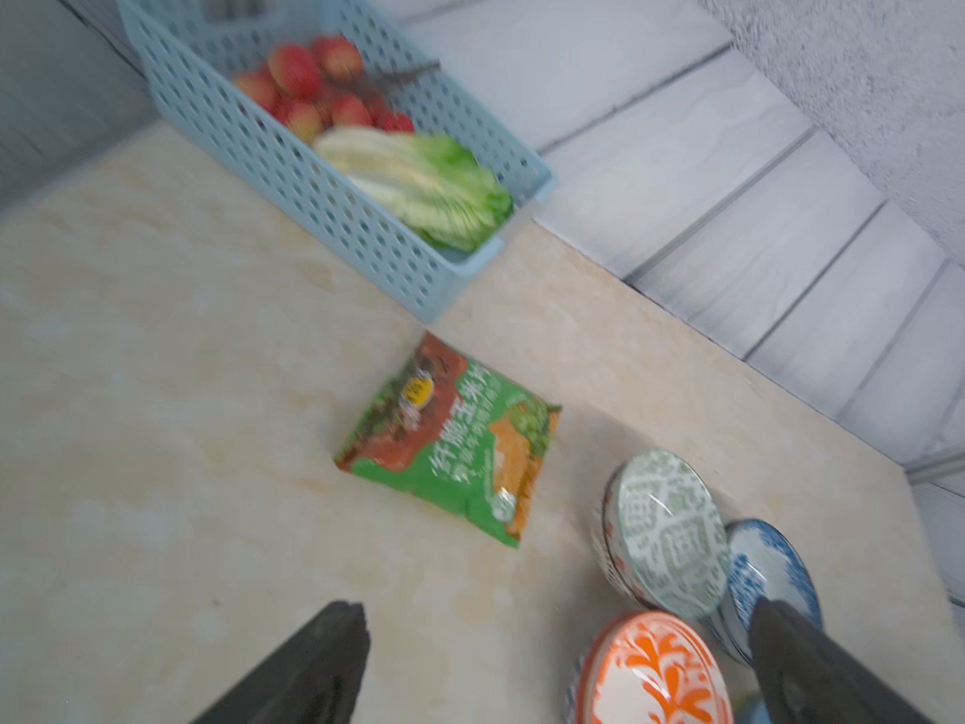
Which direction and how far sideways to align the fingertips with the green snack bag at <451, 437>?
Left: 0.065m.
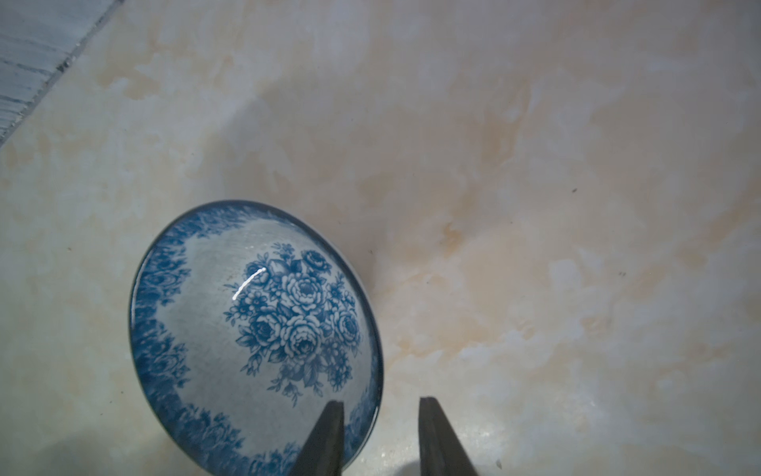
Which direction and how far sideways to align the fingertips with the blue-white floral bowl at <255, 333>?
Left: 0.068m.
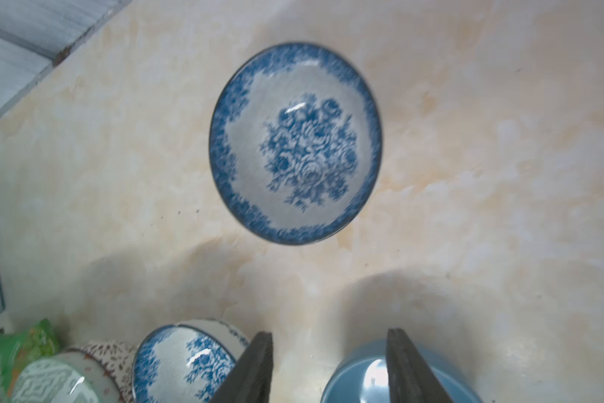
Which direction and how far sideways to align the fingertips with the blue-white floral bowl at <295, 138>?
Left: 0.028m.
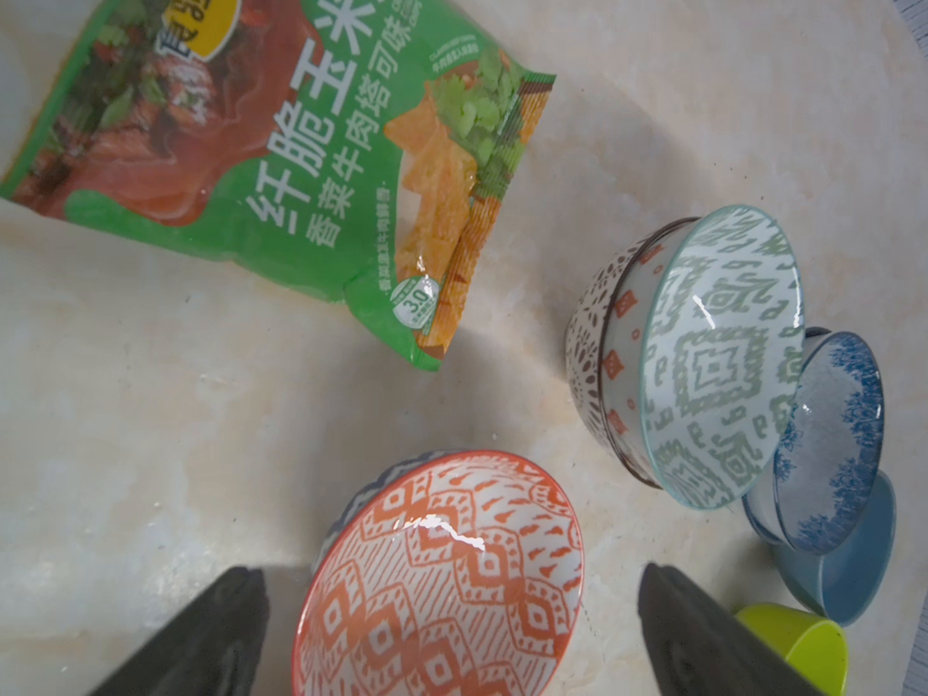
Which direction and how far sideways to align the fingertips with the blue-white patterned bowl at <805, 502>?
Right: 0.222m.
